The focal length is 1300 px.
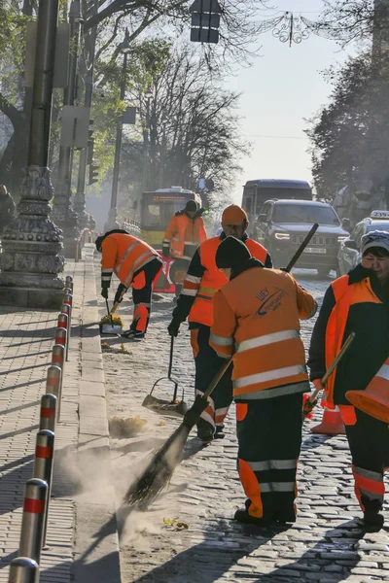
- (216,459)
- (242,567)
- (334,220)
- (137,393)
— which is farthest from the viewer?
(334,220)

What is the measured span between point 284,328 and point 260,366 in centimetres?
24

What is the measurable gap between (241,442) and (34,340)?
21.2 feet

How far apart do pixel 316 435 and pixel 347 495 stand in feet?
7.02

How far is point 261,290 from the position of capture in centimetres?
670

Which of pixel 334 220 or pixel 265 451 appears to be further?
pixel 334 220

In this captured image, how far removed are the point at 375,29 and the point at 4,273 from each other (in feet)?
56.2

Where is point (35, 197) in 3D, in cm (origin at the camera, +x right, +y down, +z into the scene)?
(-212, -125, 1734)

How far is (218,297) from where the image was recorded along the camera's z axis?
6.75 m

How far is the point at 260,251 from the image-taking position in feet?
28.5

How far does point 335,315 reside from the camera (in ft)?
23.1

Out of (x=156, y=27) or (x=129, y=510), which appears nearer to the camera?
(x=129, y=510)

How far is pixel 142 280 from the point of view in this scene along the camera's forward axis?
49.9 feet

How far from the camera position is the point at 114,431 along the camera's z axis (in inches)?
362

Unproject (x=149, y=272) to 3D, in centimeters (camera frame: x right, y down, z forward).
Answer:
(-53, -22, 1520)

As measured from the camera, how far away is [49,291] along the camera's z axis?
17.0 m

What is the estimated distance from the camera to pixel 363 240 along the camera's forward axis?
689 cm

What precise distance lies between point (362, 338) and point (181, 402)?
3172mm

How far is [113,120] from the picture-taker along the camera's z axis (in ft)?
169

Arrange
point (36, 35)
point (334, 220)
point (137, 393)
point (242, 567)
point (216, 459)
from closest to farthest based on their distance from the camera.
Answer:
point (242, 567), point (216, 459), point (137, 393), point (36, 35), point (334, 220)

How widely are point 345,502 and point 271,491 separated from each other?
2.60 feet

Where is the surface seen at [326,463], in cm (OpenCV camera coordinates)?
(86, 112, 845)

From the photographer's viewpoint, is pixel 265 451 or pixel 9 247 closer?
pixel 265 451
